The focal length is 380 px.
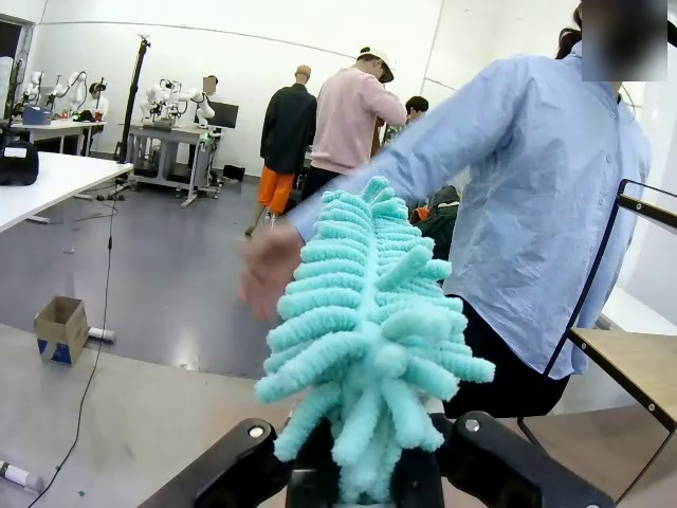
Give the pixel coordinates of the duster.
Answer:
[365,318]

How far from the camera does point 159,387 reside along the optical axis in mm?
1497

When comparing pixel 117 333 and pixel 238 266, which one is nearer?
pixel 117 333

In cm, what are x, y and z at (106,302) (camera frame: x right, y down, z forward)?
(-140.1, 25.7, 200.9)

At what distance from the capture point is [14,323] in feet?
5.03

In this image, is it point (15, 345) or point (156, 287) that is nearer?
point (15, 345)

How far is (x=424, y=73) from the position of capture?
571.0 centimetres

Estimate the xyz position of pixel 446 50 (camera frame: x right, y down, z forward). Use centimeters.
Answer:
(179.6, -347.1, 553.7)

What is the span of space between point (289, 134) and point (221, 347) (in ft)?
6.86

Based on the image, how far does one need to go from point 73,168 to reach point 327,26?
526.5cm

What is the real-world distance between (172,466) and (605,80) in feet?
5.35

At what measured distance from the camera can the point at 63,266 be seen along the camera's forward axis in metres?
2.23

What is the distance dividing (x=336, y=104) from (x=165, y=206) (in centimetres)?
277.4

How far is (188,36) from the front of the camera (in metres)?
5.08

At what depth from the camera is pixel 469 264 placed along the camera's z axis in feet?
2.24

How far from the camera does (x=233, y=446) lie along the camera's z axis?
9.1 centimetres

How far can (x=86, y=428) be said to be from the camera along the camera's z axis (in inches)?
45.15
